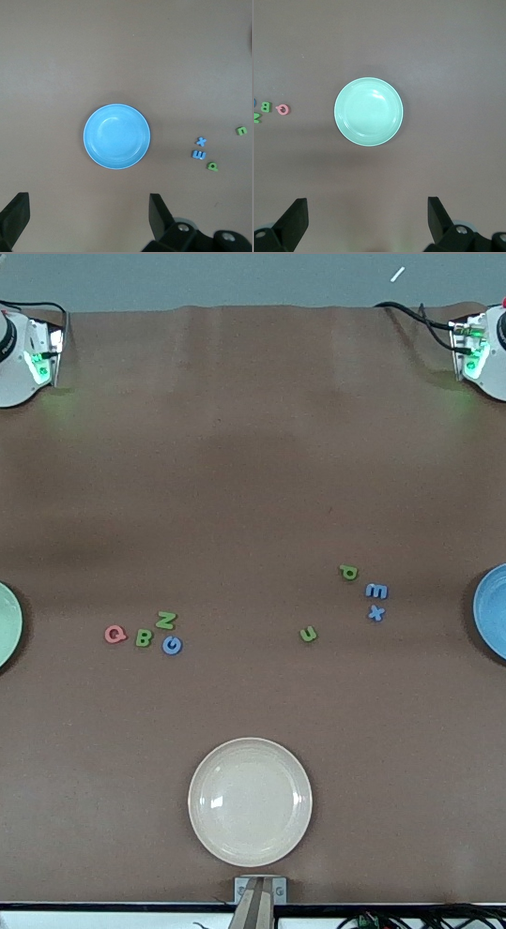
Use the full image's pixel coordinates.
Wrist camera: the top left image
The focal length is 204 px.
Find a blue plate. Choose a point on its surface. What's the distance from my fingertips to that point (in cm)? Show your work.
Where the fingertips would meet: pixel (89, 205), depth ≈ 16.4 cm
Blue plate: pixel (117, 136), depth ≈ 63.1 cm
Ahead = object depth − fingertip depth = 63.1 − 16.4 = 46.7 cm
Right of the fingertips ≈ 5.8 cm
Down from the fingertips ≈ -3.6 cm
Straight-line distance = √(ahead² + right² + down²) = √(46.7² + 5.8² + (-3.6)²) = 47.2 cm
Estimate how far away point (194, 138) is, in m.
0.636
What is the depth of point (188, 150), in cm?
64.1
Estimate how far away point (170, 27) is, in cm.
59.5
